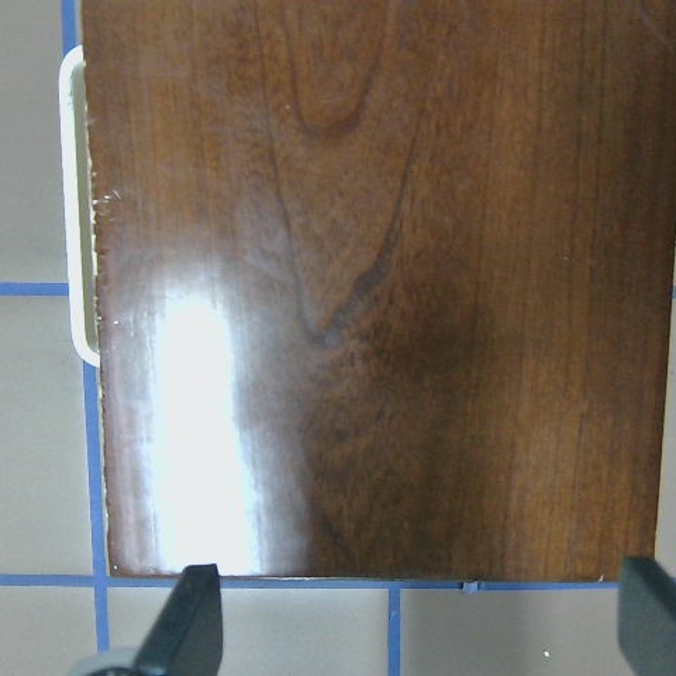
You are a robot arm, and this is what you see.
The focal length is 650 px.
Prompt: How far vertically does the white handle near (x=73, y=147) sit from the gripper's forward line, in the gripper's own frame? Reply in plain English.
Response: In the tool frame, the white handle near (x=73, y=147)'s up/down displacement from the approach line is 141 mm up.

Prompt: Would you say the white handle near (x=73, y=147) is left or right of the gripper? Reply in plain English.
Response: To reach the white handle near (x=73, y=147), the hand has to go left.

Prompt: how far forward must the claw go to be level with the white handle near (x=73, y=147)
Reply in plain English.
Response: Depth-wise, along the approach, the white handle near (x=73, y=147) lies in front of the fingers by 218 mm.

